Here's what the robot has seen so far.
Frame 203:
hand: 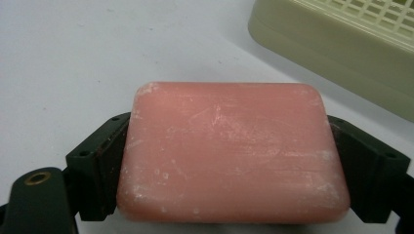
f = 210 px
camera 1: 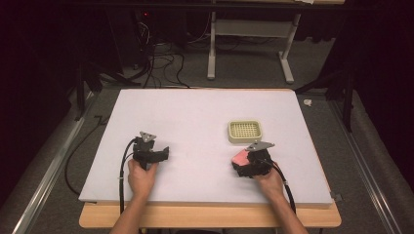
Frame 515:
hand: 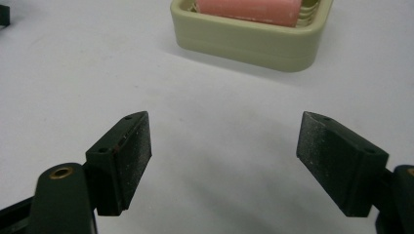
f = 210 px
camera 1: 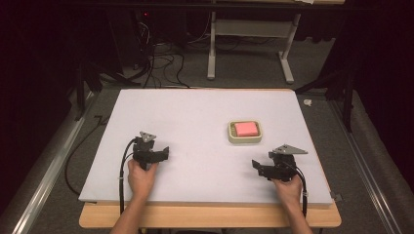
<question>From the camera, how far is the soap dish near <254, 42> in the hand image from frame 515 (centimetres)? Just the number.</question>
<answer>16</answer>
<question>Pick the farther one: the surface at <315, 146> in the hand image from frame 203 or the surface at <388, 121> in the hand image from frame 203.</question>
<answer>surface at <388, 121> in the hand image from frame 203</answer>
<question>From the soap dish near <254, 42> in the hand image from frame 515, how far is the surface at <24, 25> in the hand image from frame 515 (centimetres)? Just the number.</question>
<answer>29</answer>
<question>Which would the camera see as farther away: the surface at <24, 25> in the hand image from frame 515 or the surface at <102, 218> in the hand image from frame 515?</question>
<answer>surface at <24, 25> in the hand image from frame 515</answer>
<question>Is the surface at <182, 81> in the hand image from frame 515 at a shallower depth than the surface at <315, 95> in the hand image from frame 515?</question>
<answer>No.</answer>
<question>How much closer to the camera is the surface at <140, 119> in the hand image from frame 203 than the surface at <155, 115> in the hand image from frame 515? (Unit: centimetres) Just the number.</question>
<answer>8</answer>
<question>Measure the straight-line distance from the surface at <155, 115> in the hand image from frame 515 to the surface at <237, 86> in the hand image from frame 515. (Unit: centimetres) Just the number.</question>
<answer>7</answer>
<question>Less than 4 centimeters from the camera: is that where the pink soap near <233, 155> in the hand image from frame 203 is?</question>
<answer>No.</answer>
